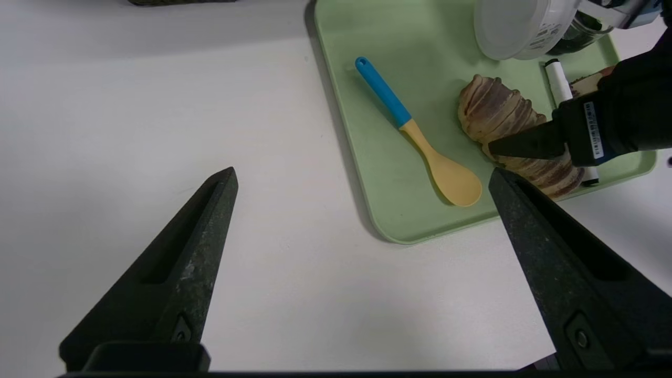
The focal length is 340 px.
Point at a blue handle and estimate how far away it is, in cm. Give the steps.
Position in the image: (365, 67)
Edges: (359, 57), (405, 123)
Apparent size = sqrt((405 - 359)^2 + (123 - 57)^2) = 80 px
Real size ≈ 7.9 cm
Distance from the camera = focal length * real size / apparent size = 340 * 7.9 / 80 = 33.6 cm
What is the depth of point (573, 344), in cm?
7.9
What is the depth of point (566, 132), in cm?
26.9
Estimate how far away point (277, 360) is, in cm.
27.7
